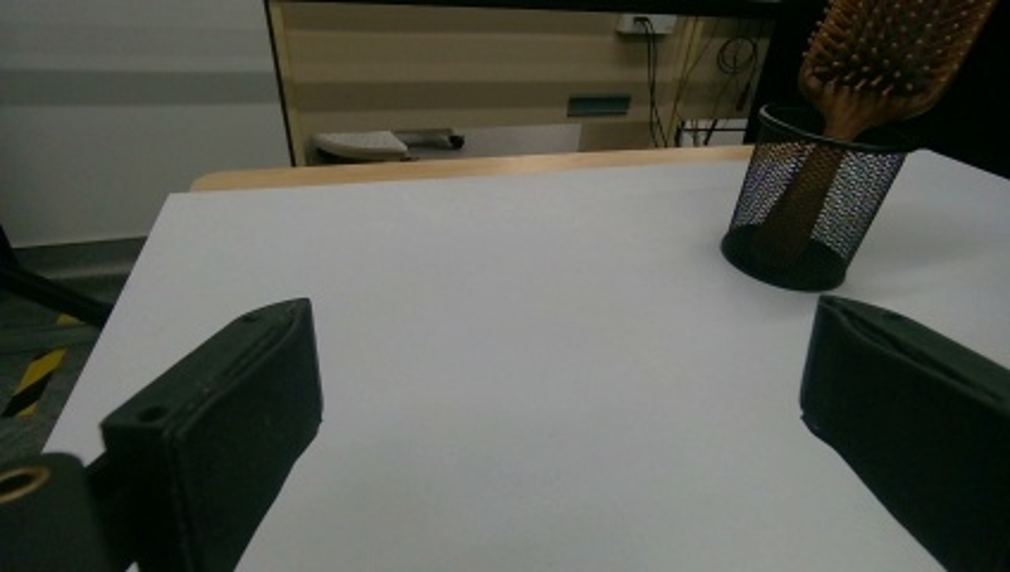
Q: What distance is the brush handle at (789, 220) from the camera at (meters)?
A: 0.319 meters
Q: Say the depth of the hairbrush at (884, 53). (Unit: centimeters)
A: 31.1 centimeters
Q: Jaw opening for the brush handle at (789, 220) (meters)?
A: 0.025 meters
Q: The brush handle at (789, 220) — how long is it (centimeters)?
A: 8.0 centimeters
